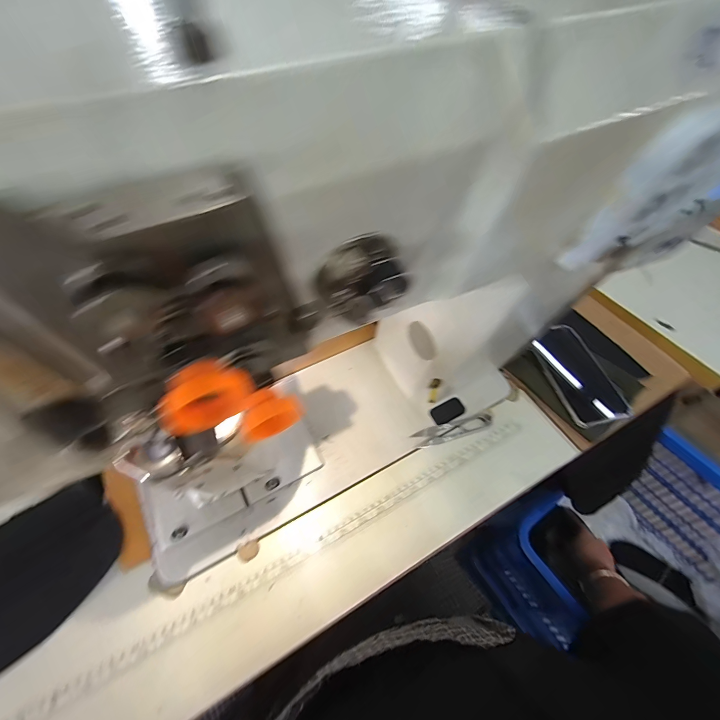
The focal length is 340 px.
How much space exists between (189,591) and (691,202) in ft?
1.84

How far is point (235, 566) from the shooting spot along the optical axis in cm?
38.4

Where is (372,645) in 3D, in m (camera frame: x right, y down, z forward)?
(0.010, 0.221, 0.260)

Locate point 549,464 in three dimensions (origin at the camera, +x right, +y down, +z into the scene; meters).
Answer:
(0.256, 0.141, 0.456)

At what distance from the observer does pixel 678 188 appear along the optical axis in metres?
0.19

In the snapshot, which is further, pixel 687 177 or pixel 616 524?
pixel 616 524

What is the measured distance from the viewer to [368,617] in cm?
49.4

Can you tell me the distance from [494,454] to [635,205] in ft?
1.14

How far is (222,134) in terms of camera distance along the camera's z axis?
0.08 meters

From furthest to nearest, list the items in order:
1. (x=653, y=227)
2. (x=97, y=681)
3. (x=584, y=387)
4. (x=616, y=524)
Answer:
(x=616, y=524) > (x=584, y=387) > (x=97, y=681) > (x=653, y=227)

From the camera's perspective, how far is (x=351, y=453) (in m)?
0.45

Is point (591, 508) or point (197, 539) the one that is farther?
point (591, 508)

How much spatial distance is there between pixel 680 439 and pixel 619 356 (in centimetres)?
30.1

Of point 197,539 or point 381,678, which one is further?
point 197,539

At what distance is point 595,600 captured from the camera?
543 millimetres

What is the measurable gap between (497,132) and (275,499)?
1.381 ft

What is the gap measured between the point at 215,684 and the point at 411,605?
0.28m

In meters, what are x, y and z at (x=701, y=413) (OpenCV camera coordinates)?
(1.328, 0.208, 1.311)

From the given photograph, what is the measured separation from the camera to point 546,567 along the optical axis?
1.761ft

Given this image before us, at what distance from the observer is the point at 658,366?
52.0cm

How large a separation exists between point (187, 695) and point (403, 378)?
41.8cm

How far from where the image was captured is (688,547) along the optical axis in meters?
0.74

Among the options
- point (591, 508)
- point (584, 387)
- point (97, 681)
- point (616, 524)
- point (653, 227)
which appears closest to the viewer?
point (653, 227)
